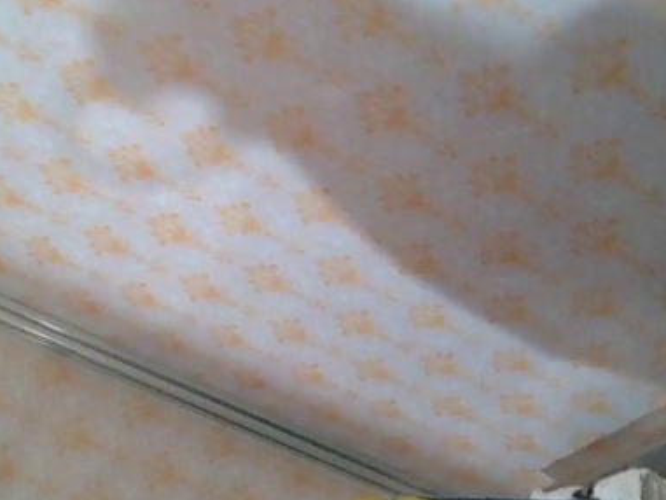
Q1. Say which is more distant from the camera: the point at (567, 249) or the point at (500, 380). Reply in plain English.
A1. Looks like the point at (500, 380).

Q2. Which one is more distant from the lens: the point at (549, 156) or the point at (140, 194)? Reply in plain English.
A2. The point at (140, 194), by depth.

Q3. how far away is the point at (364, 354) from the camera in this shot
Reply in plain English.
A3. 877 mm or so.

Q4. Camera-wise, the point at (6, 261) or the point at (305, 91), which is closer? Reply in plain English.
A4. The closer one is the point at (305, 91).

